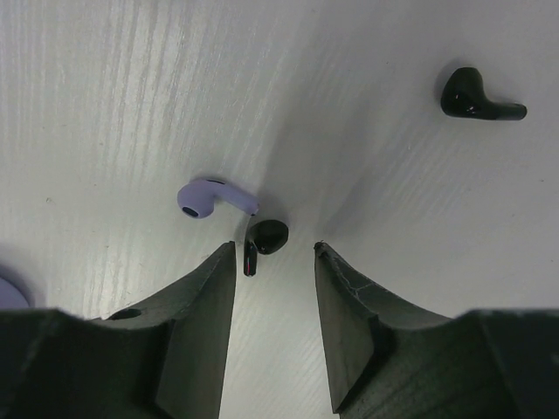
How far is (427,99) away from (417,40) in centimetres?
2.1

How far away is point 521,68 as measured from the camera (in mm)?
117

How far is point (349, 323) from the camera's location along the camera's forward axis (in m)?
0.07

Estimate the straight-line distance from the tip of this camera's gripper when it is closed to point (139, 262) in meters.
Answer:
0.07

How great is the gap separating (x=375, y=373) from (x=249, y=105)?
0.10 meters

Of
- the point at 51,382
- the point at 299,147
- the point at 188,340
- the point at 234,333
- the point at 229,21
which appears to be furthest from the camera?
the point at 234,333

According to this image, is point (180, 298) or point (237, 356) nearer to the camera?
point (180, 298)

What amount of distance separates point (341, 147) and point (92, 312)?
0.15 meters

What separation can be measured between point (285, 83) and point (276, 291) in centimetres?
9.8

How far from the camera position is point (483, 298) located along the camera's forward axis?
0.17m

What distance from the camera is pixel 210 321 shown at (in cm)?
9.0

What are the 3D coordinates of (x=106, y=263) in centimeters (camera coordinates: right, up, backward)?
(-8.3, -2.5, -16.2)

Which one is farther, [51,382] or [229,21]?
[229,21]

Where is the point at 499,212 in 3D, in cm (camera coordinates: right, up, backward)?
(9.4, -0.1, -14.5)

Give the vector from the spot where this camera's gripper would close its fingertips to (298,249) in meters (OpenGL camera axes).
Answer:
(0.010, -0.001, -0.007)

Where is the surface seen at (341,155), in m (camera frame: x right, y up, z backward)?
(0.025, 0.022, -0.134)

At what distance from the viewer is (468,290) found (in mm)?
166

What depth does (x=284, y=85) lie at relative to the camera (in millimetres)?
121

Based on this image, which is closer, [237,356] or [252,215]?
[252,215]

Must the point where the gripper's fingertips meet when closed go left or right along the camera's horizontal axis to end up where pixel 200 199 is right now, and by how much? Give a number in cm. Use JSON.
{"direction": "left", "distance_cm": 2.9}

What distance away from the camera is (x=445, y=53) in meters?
0.12

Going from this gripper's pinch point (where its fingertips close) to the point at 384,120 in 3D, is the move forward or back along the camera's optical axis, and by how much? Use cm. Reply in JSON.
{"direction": "back", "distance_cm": 2.3}

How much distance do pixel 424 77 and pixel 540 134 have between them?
0.05 m

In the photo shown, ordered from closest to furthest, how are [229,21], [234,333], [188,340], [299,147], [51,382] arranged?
1. [51,382]
2. [188,340]
3. [229,21]
4. [299,147]
5. [234,333]

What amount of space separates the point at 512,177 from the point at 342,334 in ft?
0.34

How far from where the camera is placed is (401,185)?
13.9 centimetres

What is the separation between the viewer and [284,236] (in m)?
0.15
